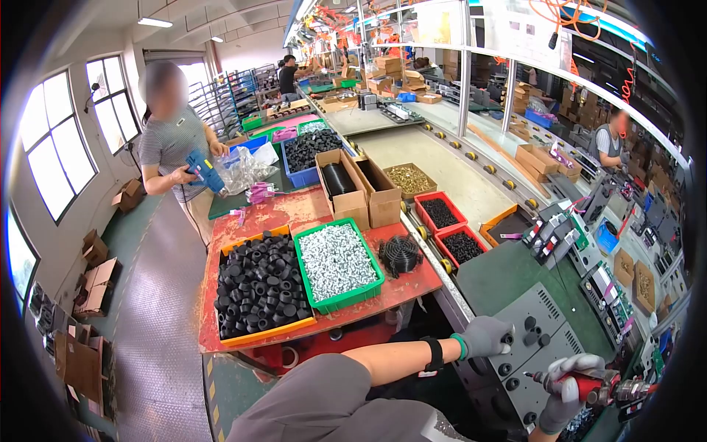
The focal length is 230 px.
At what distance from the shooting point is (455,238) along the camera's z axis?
665 millimetres

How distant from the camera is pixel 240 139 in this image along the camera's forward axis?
2503mm

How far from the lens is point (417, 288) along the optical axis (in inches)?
21.30

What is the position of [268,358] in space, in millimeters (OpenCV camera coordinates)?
(-333, 543, 719)

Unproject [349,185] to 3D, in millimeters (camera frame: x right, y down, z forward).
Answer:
(-15, -120, 793)

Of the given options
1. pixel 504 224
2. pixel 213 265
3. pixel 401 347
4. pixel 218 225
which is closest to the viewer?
pixel 401 347

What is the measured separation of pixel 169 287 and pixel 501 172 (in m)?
2.456

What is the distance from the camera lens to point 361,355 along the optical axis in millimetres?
312

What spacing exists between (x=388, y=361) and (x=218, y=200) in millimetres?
977

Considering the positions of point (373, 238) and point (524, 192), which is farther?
point (524, 192)

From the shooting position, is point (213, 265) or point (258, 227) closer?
point (213, 265)

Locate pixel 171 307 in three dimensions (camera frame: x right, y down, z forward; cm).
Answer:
(-142.4, 68.5, 124.0)

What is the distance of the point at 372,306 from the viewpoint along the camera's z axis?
0.522m

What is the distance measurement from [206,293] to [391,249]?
585 mm

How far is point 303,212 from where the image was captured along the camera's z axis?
80.2cm

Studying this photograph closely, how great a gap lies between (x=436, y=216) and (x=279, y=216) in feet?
1.894

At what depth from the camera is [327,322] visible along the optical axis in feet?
1.636

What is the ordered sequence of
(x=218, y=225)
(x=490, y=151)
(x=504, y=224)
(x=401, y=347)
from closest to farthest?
(x=401, y=347)
(x=504, y=224)
(x=218, y=225)
(x=490, y=151)

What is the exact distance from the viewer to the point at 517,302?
0.431 meters

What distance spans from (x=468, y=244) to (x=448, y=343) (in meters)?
0.381

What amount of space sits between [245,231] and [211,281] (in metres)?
0.229

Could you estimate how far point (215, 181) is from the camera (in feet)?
2.279

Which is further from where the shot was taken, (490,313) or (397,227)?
(397,227)
